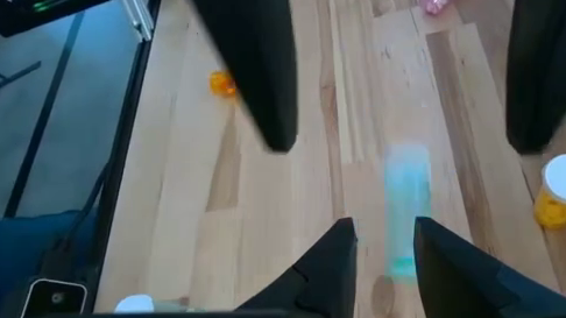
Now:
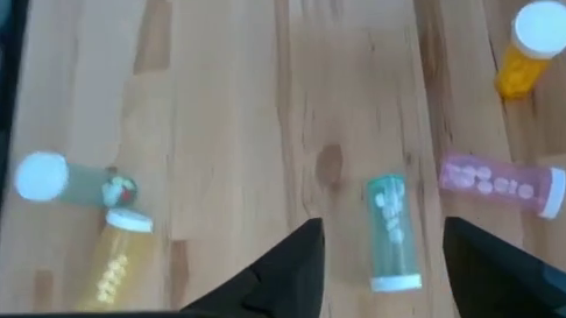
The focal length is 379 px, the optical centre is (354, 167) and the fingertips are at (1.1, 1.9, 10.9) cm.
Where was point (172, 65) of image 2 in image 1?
[240, 203]
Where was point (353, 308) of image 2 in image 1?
out of view
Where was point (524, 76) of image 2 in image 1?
[561, 210]
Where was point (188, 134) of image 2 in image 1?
[252, 266]
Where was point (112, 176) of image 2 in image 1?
[185, 307]
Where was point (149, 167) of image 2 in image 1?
[218, 297]
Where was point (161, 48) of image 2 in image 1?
[230, 190]
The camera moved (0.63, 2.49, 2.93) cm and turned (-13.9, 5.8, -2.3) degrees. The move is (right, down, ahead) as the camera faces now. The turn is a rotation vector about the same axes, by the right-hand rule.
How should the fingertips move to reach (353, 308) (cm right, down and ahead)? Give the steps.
Match in image 1: out of view, so can't triangulate
Estimated depth ≈ 21.9 cm
Right of the camera = (x − centre x) × depth / focal length = (353 − 354) × 21.9 / 379 = -0.1 cm
Down from the camera = (y − centre y) × depth / focal length = (308 − 167) × 21.9 / 379 = 8.1 cm
From the fingertips = (right, down, depth) − fingertips = (-0.1, 8.1, 21.9) − (1.1, 1.9, 10.9) = (-1.2, 6.2, 11.0) cm
Between the fingers? no
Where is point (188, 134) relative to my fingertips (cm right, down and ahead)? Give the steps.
Match in image 1: (252, 266)
Lens distortion: small
With the camera's turn undone = (252, 266) rotated by (13.9, -5.8, 2.3) degrees = (211, 169)
Shift in y = 169 − 134 = 35 px
Pixels from centre = 169 − 167 = 2 px
Depth = (focal length × move down − pixels from centre × move ahead) / shift = (379 × 2.49 − 2 × 2.93) / 35 = (943.71 − 5.86) / 35 = 937.85 / 35 = 26.8 cm
Right of the camera ≈ -11.9 cm
Down from the camera ≈ -2.4 cm
From the fingertips = (right, down, depth) − fingertips = (-11.9, -2.4, 26.8) − (1.1, 1.9, 10.9) = (-13.0, -4.3, 15.9) cm
Between the fingers? no
